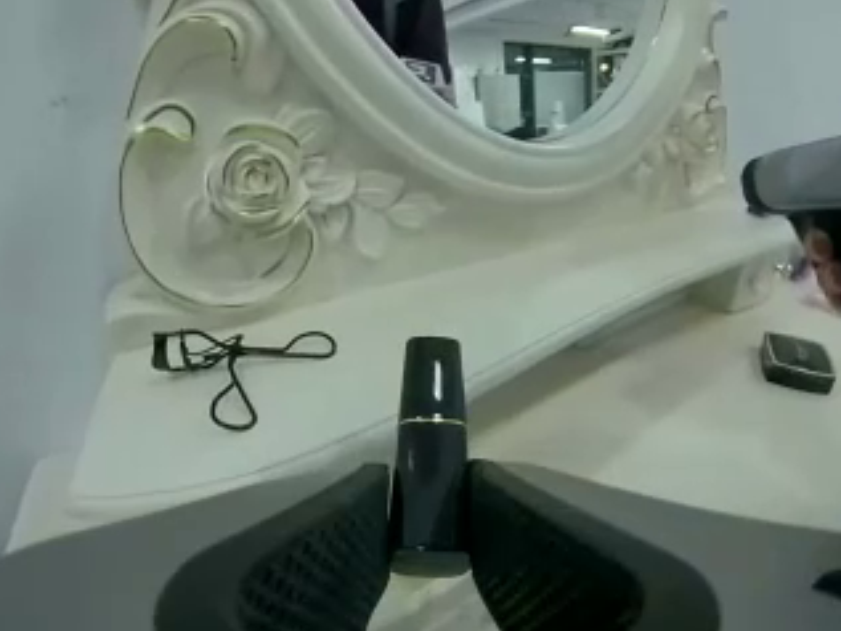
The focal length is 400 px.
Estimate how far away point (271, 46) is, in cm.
21.1
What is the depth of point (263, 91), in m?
0.22
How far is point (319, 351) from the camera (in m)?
0.23
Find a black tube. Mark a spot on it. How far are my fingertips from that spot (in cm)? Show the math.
Where the fingertips would meet: at (452, 454), depth ≈ 11.0 cm
Black tube: at (433, 425), depth ≈ 10.8 cm
Ahead = object depth - fingertip depth = 10.8 - 11.0 = -0.2 cm
Right of the fingertips ≈ -0.5 cm
Down from the fingertips ≈ -1.0 cm
Distance = sqrt(ahead^2 + right^2 + down^2) = sqrt((-0.2)^2 + (-0.5)^2 + (-1.0)^2) = 1.1 cm
